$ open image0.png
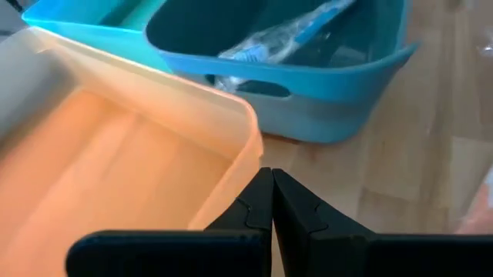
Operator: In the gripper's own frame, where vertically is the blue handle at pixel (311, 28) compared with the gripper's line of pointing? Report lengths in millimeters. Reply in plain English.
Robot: Offset is 71 mm up.
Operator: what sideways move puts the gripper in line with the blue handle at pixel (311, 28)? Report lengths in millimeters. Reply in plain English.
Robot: 38 mm to the right or so.
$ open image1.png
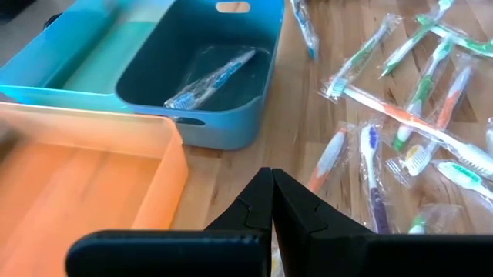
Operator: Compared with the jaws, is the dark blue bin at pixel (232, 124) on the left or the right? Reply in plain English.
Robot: Left, no doubt.
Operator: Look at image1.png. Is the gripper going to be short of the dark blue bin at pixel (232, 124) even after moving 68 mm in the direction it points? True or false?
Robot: true
